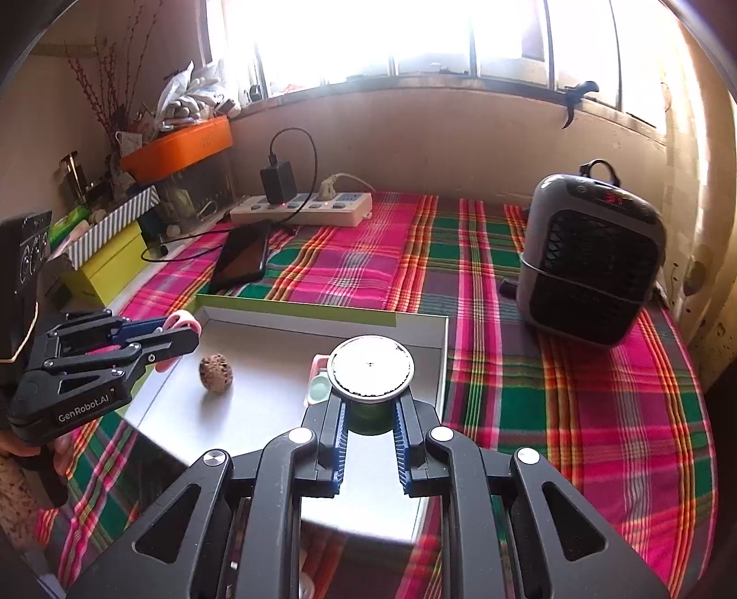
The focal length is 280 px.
### From where the camera sits, does point 470,475 lie nearer than point 528,97?
[A] Yes
[B] No
[A] Yes

### In this picture, how far from the camera is point 353,457?
[A] 16.2 cm
[B] 27.4 cm
[A] 16.2 cm

### Which has the lower depth value, point 352,388 or point 299,319?
[A] point 352,388
[B] point 299,319
[A] point 352,388

